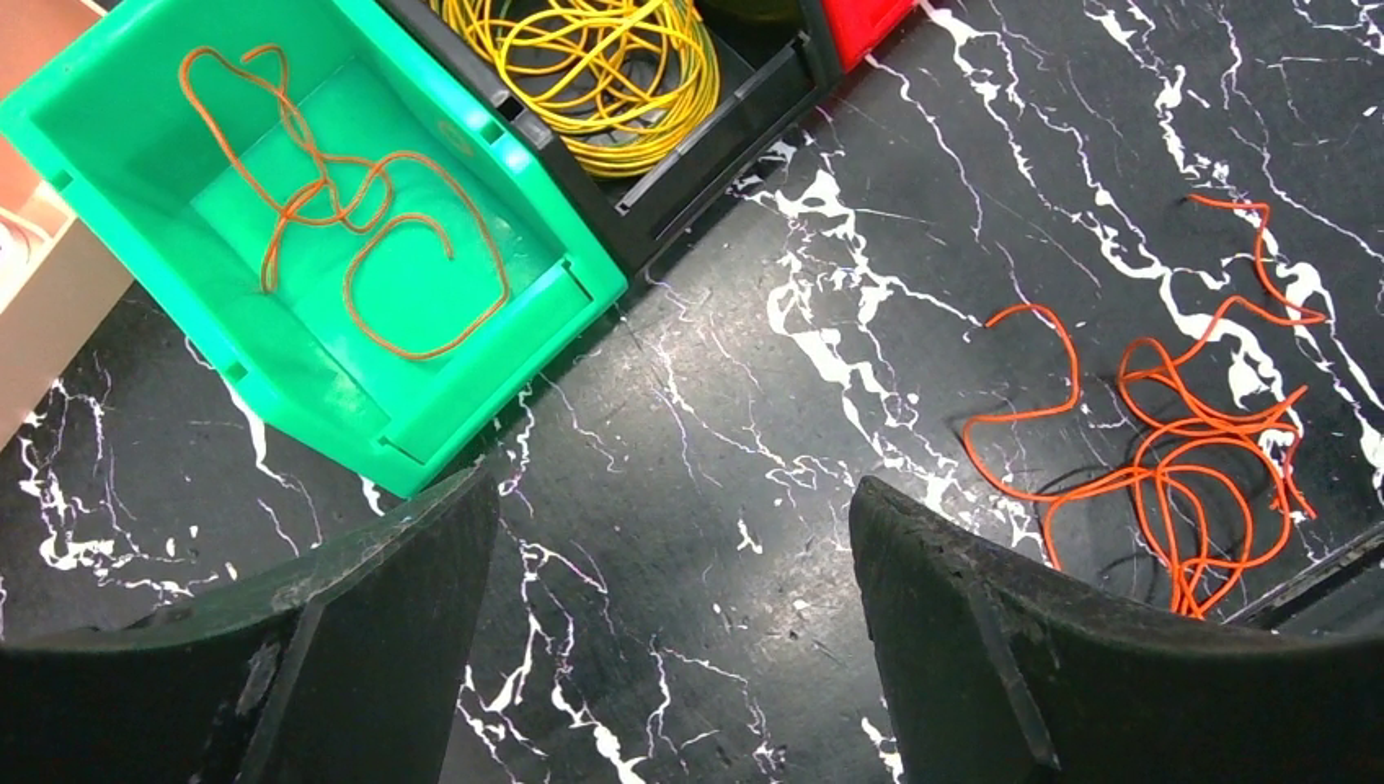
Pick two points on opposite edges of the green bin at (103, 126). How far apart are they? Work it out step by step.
True size ≈ 11.8 cm
Edge pixels: (179, 324), (451, 79)
Size in pixels = √((451 − 179)² + (324 − 79)²) = 366 px
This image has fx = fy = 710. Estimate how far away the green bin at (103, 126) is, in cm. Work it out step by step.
Distance = focal length × true size / size in pixels = 710 × 11.8 / 366 = 22.9 cm
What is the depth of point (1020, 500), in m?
0.294
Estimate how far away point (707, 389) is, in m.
0.301
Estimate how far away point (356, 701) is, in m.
0.086
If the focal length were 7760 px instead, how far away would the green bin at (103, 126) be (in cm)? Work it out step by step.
Distance = focal length × true size / size in pixels = 7760 × 11.8 / 366 = 250.2 cm
